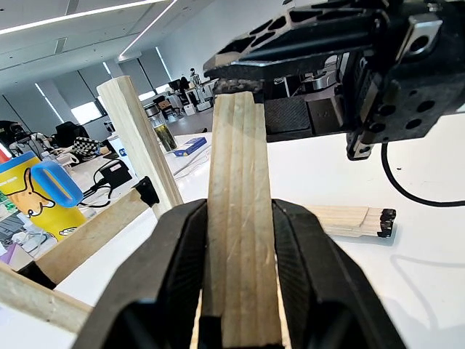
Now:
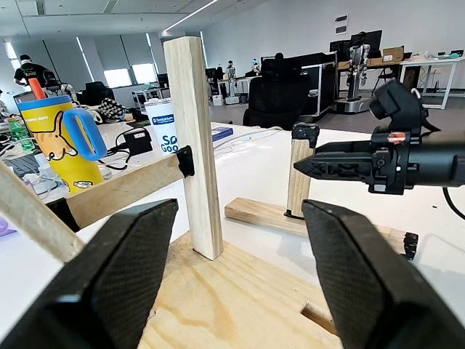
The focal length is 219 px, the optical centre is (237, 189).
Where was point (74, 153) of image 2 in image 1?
[51, 204]
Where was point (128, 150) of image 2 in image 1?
[108, 184]
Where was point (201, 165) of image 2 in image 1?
[163, 191]
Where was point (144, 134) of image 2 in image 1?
[120, 165]
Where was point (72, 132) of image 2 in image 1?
[44, 185]
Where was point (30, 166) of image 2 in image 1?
[16, 226]
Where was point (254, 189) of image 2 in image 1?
hidden
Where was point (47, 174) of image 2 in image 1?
[33, 229]
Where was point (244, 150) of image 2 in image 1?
hidden
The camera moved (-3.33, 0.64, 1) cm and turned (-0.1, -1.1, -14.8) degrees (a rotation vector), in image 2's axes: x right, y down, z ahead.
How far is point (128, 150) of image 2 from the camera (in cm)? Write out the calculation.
In image 1: (108, 184)
Lens distortion: small
Without the rotation = (108, 184) rotated by (0.1, 1.1, 14.8) degrees = (119, 152)
Parallax in x = 119 - 128 = -9 px, too small to triangulate
Depth by eye ≈ 75.9 cm
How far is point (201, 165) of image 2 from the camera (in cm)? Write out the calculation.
In image 1: (163, 191)
Lens distortion: small
Without the rotation = (163, 191) rotated by (0.1, 1.1, 14.8) degrees = (170, 172)
Parallax in x = 170 - 201 = -31 px
Pixels from centre = 170 - 237 = -67 px
Depth = (focal length * move right - pixels from centre * move ahead) / parallax = (219 * (-3.33) - (-67) * 1) / (-31) = (-729.27 - (-67)) / (-31) = -662.27 / (-31) = 21.4 cm
